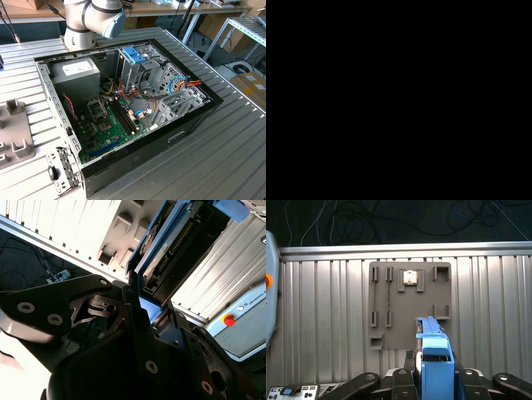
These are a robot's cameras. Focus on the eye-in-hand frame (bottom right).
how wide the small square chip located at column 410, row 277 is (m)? I'd say 0.033 m.
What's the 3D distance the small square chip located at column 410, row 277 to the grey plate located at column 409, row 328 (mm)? Around 125 mm, point to point.
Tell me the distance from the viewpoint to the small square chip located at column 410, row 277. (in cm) About 46.4 cm from the camera.
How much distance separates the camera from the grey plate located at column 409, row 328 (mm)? Around 470 mm.
